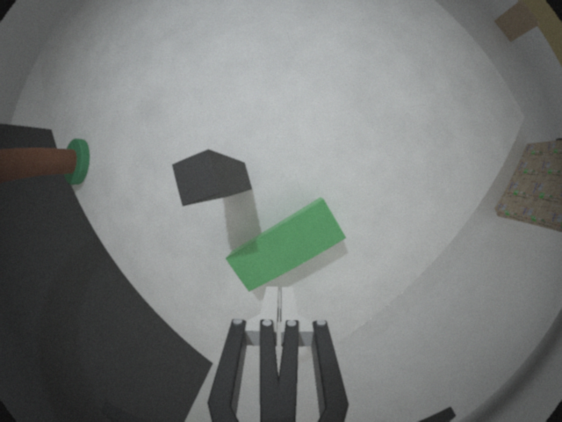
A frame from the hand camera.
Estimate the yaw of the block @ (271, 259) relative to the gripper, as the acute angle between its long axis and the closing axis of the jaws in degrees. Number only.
33
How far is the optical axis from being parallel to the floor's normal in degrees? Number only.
9
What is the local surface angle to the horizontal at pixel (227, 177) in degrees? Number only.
90
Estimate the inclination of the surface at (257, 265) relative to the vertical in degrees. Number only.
90
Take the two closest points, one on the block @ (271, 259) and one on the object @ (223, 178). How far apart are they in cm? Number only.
5.0
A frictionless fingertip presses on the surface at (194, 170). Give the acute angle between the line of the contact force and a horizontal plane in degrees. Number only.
90
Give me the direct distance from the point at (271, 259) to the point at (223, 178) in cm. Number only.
10.7
